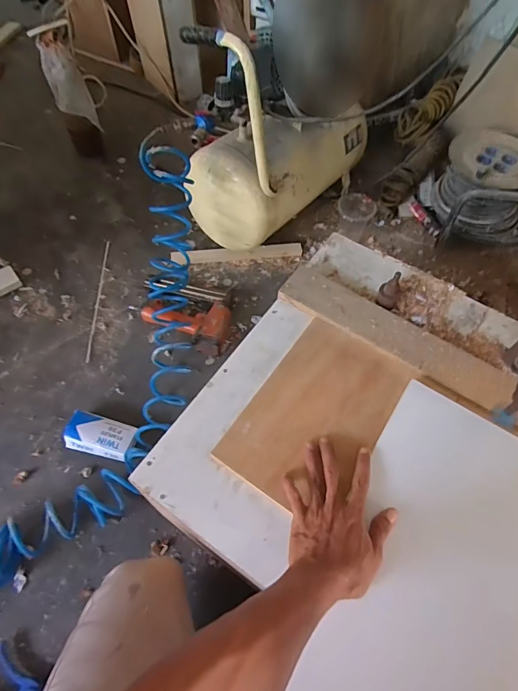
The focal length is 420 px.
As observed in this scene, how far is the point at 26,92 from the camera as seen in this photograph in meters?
1.30

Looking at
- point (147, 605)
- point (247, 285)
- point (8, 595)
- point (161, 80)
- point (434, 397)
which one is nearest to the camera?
point (147, 605)

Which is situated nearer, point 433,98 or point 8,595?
point 8,595

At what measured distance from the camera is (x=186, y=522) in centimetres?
52.9

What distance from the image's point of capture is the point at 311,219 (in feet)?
3.66

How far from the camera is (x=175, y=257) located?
1.03 metres

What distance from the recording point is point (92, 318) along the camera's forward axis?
938mm

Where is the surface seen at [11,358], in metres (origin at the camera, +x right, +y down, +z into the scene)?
(-0.520, 0.026, 0.886)

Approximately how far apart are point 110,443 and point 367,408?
1.553ft

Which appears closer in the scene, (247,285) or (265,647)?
(265,647)

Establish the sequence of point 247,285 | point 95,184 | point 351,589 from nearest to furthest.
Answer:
point 351,589 → point 247,285 → point 95,184

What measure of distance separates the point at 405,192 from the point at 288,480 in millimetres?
883

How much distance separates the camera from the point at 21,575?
680mm

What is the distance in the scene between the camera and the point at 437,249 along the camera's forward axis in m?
1.05

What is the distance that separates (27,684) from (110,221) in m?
0.94

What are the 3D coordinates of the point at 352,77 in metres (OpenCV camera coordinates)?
(0.235, -0.671, 1.055)

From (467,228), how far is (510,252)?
4.56 inches

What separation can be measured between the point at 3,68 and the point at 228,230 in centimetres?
104.4

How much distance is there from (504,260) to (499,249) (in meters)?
0.03

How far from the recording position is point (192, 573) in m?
0.70

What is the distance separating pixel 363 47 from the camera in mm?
1017

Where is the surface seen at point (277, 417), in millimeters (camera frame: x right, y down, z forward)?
(25, 101, 590)

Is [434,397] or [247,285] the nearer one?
[434,397]
